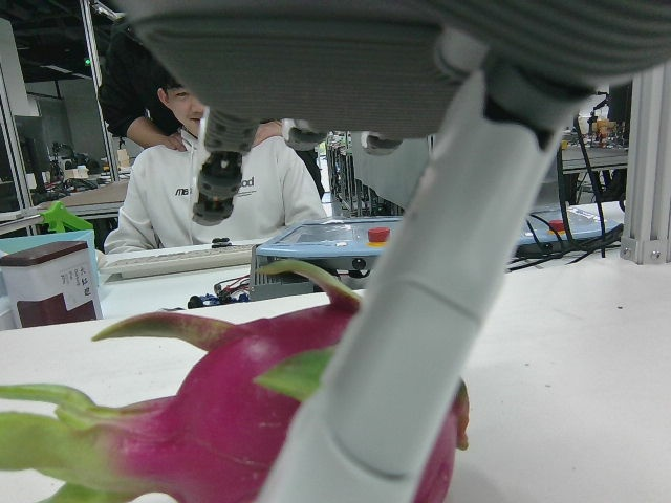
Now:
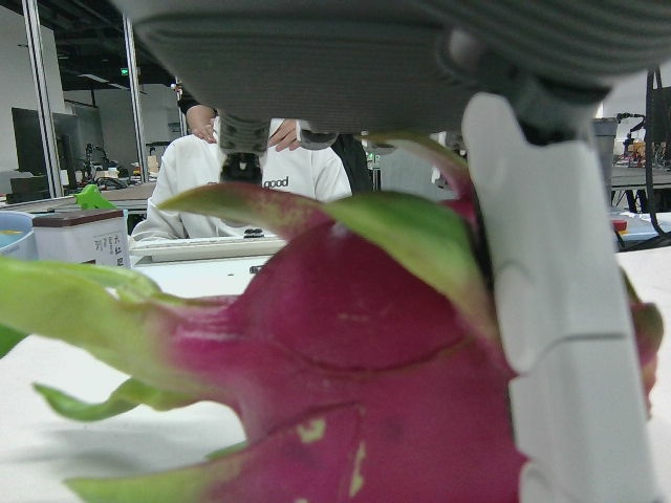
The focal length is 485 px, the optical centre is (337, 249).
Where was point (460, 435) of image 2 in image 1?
out of view
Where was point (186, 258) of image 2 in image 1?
[154, 272]
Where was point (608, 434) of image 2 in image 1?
out of view
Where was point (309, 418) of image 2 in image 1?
out of view
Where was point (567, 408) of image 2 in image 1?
out of view
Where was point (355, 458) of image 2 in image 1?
out of view
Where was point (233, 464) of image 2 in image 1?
out of view
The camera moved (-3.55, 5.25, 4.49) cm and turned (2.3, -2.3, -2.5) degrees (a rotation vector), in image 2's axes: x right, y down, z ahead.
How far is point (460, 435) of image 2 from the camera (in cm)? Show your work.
Match in image 1: out of view, so can't triangulate
Depth by eye ≈ 9.8 cm
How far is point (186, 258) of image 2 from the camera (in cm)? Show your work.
Match in image 1: (154, 272)
Lens distortion: small
Without the rotation = (154, 272) rotated by (-2.3, 2.3, 2.5) degrees = (174, 284)
Shift in y = 284 - 258 = 26 px
Pixels from centre = 284 - 249 = 35 px
Depth = (focal length × move down - pixels from centre × move ahead) / shift = (485 × 5.25 - 35 × 4.49) / 26 = (2546.25 - 157.15) / 26 = 2389.1 / 26 = 91.9 cm
